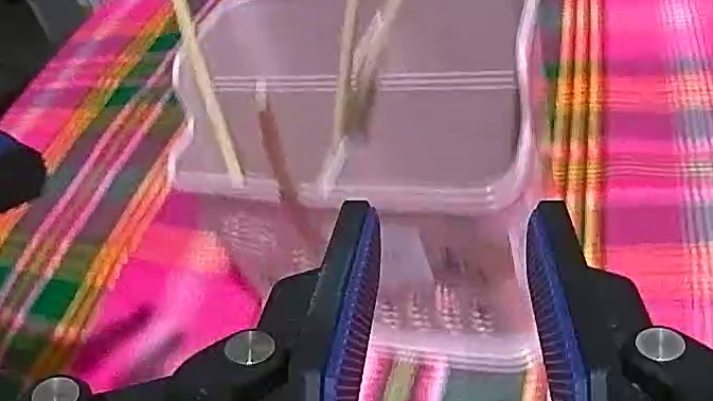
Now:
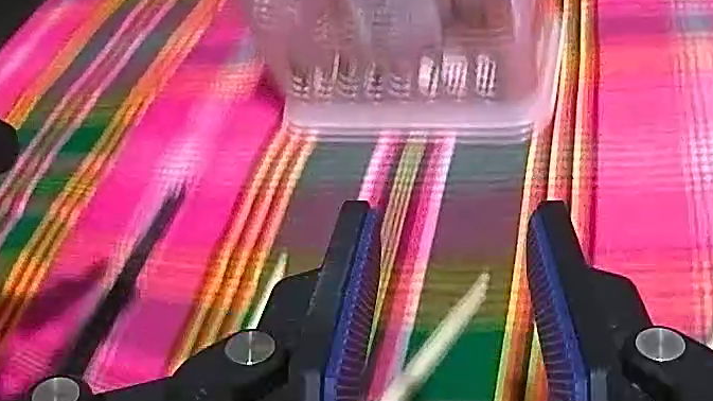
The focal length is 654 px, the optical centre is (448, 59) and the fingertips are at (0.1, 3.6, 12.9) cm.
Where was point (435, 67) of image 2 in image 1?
[426, 304]
